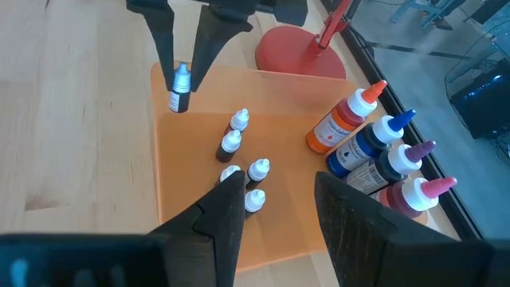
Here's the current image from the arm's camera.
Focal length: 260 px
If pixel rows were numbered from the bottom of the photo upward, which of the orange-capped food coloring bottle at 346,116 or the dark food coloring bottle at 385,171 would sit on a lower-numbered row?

the dark food coloring bottle

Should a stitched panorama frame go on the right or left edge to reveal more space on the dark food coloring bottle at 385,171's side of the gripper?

right

